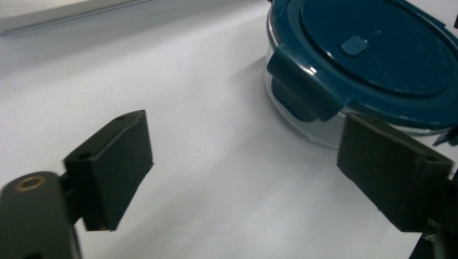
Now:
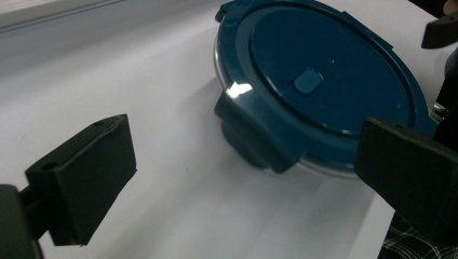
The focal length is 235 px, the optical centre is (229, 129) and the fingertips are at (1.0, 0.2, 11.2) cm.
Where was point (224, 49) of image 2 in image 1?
[276, 16]
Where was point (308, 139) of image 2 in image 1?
[354, 91]
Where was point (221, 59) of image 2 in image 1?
[276, 24]
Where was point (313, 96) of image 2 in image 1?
[360, 58]
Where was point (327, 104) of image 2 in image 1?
[374, 64]
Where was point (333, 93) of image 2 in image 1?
[379, 56]
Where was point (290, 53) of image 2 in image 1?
[338, 22]
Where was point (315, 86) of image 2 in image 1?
[362, 50]
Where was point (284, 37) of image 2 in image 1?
[333, 9]
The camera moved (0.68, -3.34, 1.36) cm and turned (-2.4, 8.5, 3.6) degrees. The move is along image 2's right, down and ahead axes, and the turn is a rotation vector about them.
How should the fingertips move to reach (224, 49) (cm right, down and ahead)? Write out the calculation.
Match in image 1: (276, 16)
Lens distortion: small
With the camera's turn undone = (276, 16) rotated by (2.4, -8.5, -3.6) degrees = (234, 4)
Shift in y = 4 - 49 = -45 px
Pixels from centre = 4 - 129 = -125 px
Depth = (focal length * move down - pixels from centre * move ahead) / shift = (235 * (-3.34) - (-125) * 1.36) / (-45) = (-784.9 - (-170)) / (-45) = -614.9 / (-45) = 13.7 cm
Right of the camera = (x - centre x) * depth / focal length = (224 - 229) * 13.7 / 235 = -0.3 cm
Down from the camera = (y - centre y) * depth / focal length = (49 - 129) * 13.7 / 235 = -4.7 cm
Offset = (right, down, depth) - fingertips = (-0.3, -4.7, 13.7) - (1.0, 0.2, 11.2) = (-1.3, -4.9, 2.5) cm
Between the fingers? no
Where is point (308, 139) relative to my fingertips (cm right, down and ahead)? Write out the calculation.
Match in image 1: (354, 91)
Lens distortion: small
With the camera's turn undone = (354, 91) rotated by (2.4, -8.5, -3.6) degrees = (310, 77)
Shift in y = 77 - 139 = -62 px
Pixels from centre = 77 - 129 = -52 px
Depth = (focal length * move down - pixels from centre * move ahead) / shift = (235 * (-3.34) - (-52) * 1.36) / (-62) = (-784.9 - (-70.72)) / (-62) = -714.18 / (-62) = 11.5 cm
Right of the camera = (x - centre x) * depth / focal length = (308 - 229) * 11.5 / 235 = 3.9 cm
Down from the camera = (y - centre y) * depth / focal length = (139 - 129) * 11.5 / 235 = 0.5 cm
Offset = (right, down, depth) - fingertips = (3.9, 0.5, 11.5) - (1.0, 0.2, 11.2) = (2.9, 0.3, 0.3) cm
Between the fingers? maybe
